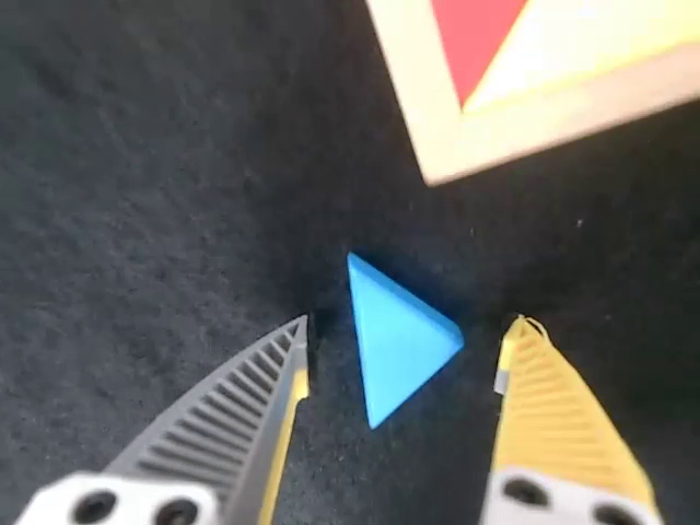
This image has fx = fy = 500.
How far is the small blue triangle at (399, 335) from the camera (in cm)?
12.7
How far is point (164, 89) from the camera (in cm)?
10.1
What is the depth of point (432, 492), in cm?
15.8
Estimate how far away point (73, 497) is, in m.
0.07
